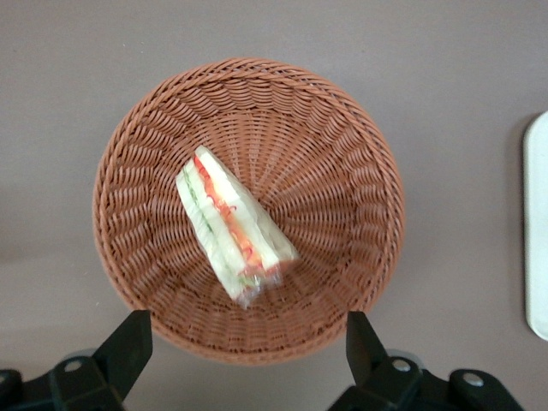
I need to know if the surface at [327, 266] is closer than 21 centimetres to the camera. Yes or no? no
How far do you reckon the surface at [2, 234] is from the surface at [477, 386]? 46 centimetres
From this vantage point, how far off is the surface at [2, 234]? 37 centimetres
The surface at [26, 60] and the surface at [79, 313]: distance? 28 centimetres
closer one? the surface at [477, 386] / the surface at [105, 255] the surface at [477, 386]
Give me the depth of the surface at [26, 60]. 34 centimetres
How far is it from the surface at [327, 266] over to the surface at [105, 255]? 23 centimetres
